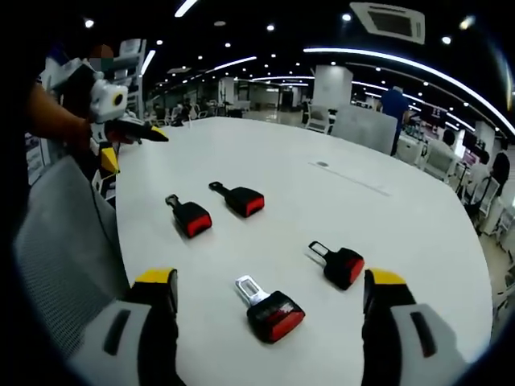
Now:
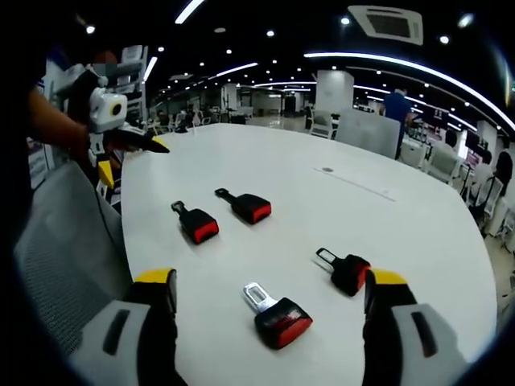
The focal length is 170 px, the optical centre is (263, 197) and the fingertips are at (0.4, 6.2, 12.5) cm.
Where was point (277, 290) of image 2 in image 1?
[268, 283]
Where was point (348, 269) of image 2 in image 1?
[341, 263]
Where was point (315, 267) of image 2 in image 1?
[307, 260]
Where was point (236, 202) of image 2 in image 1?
[229, 195]
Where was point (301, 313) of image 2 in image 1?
[293, 306]
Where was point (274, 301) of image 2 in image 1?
[266, 294]
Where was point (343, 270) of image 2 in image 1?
[336, 264]
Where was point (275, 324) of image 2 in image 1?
[267, 318]
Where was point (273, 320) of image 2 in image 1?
[265, 313]
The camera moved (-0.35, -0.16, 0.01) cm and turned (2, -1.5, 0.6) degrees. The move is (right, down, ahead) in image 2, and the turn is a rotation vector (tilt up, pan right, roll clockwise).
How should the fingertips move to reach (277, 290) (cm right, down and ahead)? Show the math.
In image 1: (268, 283)
Lens distortion: too large to triangulate
Estimated depth ~ 19.1 cm
Right of the camera ~ 1.8 cm
Down from the camera ~ 11.8 cm
From the fingertips = (right, down, depth) - fingertips = (1.8, 11.8, 19.1) - (0.4, 6.2, 12.5) = (1.4, 5.6, 6.6) cm
Would closing now pinch that exact spot? no
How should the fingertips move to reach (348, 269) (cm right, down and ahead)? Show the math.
In image 1: (341, 263)
Lens distortion: too large to triangulate
Estimated depth ~ 18.4 cm
Right of the camera ~ 10.9 cm
Down from the camera ~ 9.3 cm
From the fingertips = (right, down, depth) - fingertips = (10.9, 9.3, 18.4) - (0.4, 6.2, 12.5) = (10.5, 3.1, 5.9) cm
Would closing now pinch that exact spot? no
